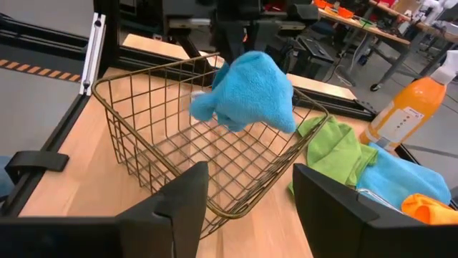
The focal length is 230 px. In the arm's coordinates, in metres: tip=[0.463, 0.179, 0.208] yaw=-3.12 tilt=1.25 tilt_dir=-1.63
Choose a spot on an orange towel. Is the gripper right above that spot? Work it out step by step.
Orange towel: pixel (425, 208)
Going straight down, the gripper lands: below the image
Offset right in the image: about 0.361 m
Offset up in the image: about 0.136 m
Image right, in the arm's axes = (cos(yaw), sin(yaw)) = (cos(-3.12), sin(-3.12)) = (-1.000, -0.022)
Image up, in the arm's axes = (-sin(yaw), cos(yaw)) = (0.022, -1.000)
Move = offset right * image right + offset up * image up = 0.361 * (-1.000, -0.022) + 0.136 * (0.022, -1.000) = (-0.358, -0.144) m
New position = tip + move = (0.463, 0.179) + (-0.358, -0.144) = (0.105, 0.035) m
Distance to move = sqrt((-0.358)^2 + (-0.144)^2) = 0.386 m
Lined up (within 0.02 m)? 0.386 >= 0.02, so no
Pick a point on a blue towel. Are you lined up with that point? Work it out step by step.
Blue towel: pixel (248, 97)
Going straight down, the gripper lands: below the image
Offset right in the image: about 0.013 m
Offset up in the image: about 0.114 m
Image right, in the arm's axes = (cos(yaw), sin(yaw)) = (cos(-3.12), sin(-3.12)) = (-1.000, -0.022)
Image up, in the arm's axes = (-sin(yaw), cos(yaw)) = (0.022, -1.000)
Move = offset right * image right + offset up * image up = 0.013 * (-1.000, -0.022) + 0.114 * (0.022, -1.000) = (-0.010, -0.114) m
New position = tip + move = (0.463, 0.179) + (-0.010, -0.114) = (0.453, 0.065) m
Distance to move = sqrt((-0.010)^2 + (-0.114)^2) = 0.114 m
Lined up (within 0.02 m)? 0.114 >= 0.02, so no
